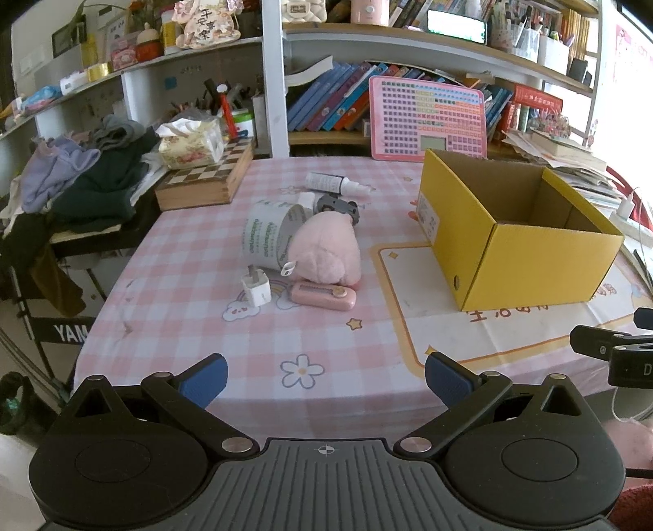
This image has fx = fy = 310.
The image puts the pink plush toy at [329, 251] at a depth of 12 inches.
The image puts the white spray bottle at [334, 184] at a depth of 20 inches.
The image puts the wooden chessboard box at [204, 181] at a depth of 19 inches.
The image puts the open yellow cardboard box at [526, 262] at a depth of 11 inches.
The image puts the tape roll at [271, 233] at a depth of 13 inches.
